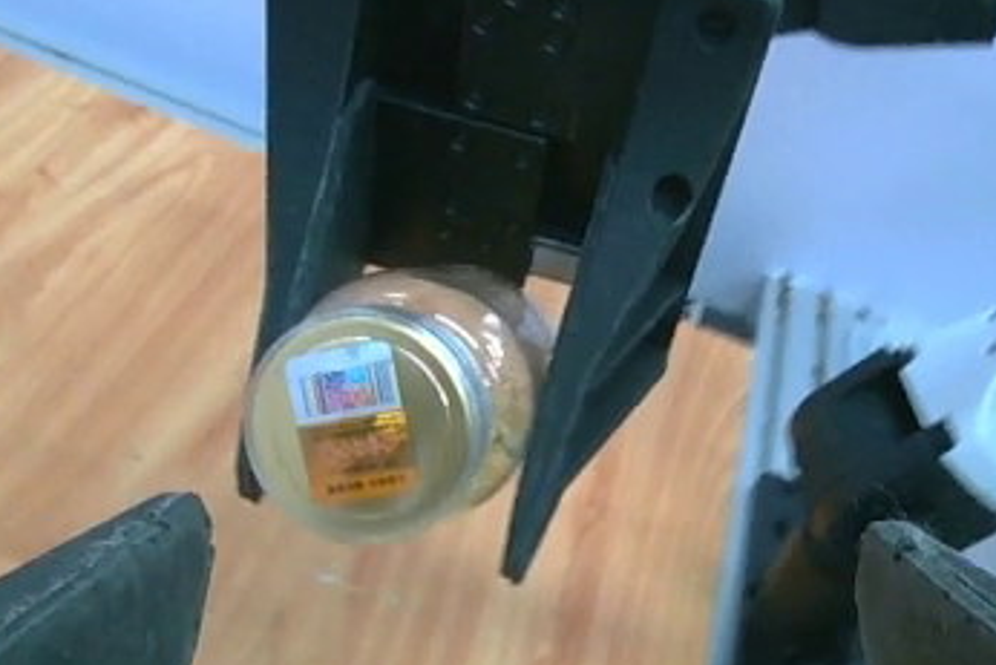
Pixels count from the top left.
- Need the left-right offset of the bottle wrt the fingertips. (in centimeters) Format: JSON Use signs: + is right.
- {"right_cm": -2.3}
- How far in front of the tool tip does the bottle sit along the gripper's axis, ignoring sideways offset? (in centimeters) Format: JSON
- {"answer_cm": 3.3}
